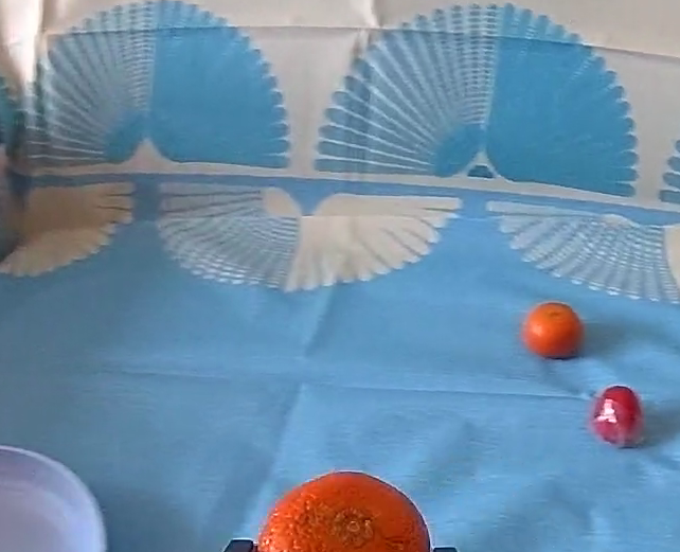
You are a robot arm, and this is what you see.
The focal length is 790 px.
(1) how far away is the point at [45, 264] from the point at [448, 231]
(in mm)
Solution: 356 millimetres.
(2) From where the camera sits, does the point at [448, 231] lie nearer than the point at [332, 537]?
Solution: No.
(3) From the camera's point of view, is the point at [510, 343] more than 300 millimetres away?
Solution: Yes.
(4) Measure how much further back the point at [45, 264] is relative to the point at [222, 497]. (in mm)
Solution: 257 millimetres.
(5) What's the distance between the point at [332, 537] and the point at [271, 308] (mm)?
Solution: 460 millimetres.
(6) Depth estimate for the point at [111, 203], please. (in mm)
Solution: 736 millimetres.
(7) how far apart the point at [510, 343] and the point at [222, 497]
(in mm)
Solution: 216 millimetres.
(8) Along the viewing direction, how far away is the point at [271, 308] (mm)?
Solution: 583 millimetres.
